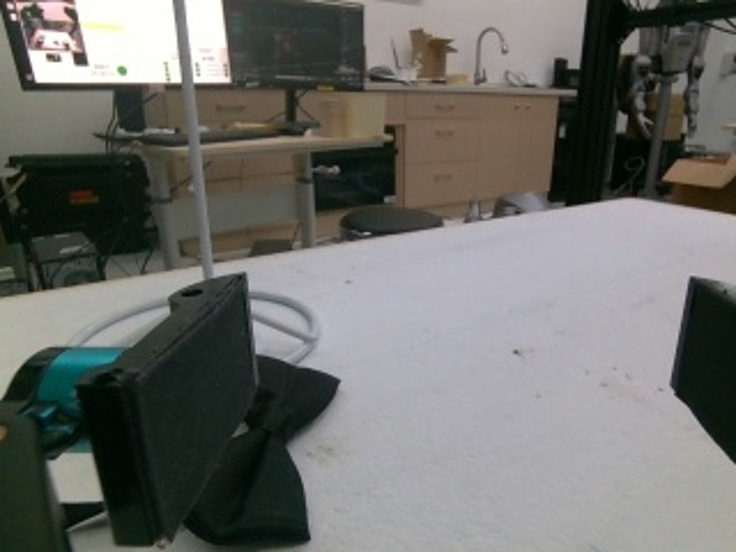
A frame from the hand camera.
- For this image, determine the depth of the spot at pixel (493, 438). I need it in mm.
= 206
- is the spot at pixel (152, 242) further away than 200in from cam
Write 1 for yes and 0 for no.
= 0
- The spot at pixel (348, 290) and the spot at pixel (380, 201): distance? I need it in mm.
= 2739
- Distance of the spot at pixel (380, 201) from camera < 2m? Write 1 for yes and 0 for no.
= 0
